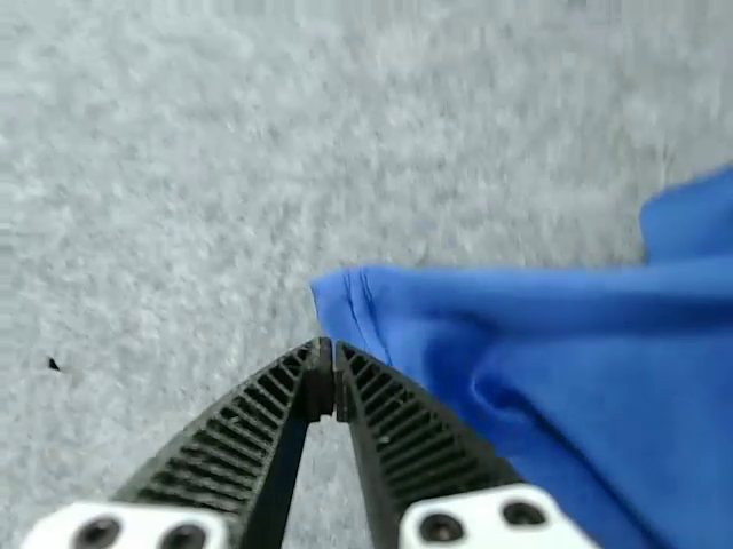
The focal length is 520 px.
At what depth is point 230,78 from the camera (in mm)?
206

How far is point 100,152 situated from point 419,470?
7.24 inches

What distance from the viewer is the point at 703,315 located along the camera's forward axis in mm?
135

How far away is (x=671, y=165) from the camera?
169mm

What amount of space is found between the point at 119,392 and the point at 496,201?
0.145 m

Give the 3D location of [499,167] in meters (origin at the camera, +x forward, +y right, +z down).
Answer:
(0.176, 0.050, -0.034)

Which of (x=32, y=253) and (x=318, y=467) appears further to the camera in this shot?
(x=32, y=253)

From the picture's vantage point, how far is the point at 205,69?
20.9 centimetres

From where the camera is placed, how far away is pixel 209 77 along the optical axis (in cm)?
20.7

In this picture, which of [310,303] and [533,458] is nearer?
[533,458]

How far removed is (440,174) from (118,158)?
0.126 meters

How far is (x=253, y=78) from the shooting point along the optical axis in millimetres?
204

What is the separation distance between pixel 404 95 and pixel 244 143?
0.062 m

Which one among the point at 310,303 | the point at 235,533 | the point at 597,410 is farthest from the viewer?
the point at 310,303

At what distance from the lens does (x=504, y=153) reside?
0.177 metres

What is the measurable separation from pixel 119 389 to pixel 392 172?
0.122 meters

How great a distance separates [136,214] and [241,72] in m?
0.069

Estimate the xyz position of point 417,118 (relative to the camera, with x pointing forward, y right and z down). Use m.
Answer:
(0.187, 0.023, -0.054)

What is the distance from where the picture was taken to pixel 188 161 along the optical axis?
0.655 feet

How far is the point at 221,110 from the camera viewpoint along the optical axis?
202 millimetres

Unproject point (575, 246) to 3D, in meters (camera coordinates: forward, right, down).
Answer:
(0.165, 0.070, -0.007)

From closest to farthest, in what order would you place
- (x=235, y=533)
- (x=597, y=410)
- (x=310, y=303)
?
(x=235, y=533), (x=597, y=410), (x=310, y=303)

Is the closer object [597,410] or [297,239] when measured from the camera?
[597,410]
